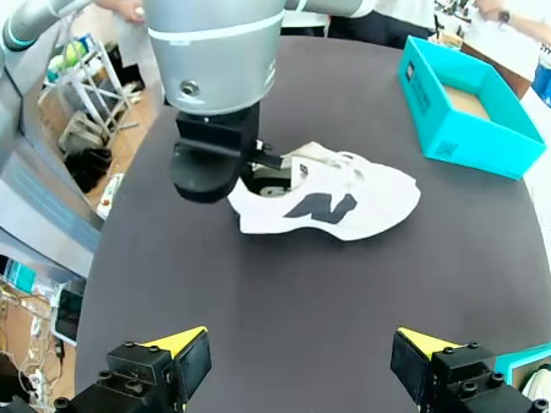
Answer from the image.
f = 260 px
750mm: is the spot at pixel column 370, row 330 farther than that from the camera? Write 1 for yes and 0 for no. 0
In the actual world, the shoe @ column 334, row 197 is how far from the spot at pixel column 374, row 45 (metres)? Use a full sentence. The real-world distance between the shoe @ column 334, row 197 and the spot at pixel column 374, row 45 is approximately 0.787m.
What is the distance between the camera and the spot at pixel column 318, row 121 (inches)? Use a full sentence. The spot at pixel column 318, row 121 sits 21.2in from the camera.
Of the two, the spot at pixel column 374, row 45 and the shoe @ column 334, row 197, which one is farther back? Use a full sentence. Of the spot at pixel column 374, row 45 and the shoe @ column 334, row 197, the more remote from the camera is the spot at pixel column 374, row 45.
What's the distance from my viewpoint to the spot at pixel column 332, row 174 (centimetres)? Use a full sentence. The spot at pixel column 332, row 174 is at a depth of 34.1cm.
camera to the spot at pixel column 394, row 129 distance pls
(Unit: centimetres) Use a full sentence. The spot at pixel column 394, row 129 sits 52.2cm from the camera.
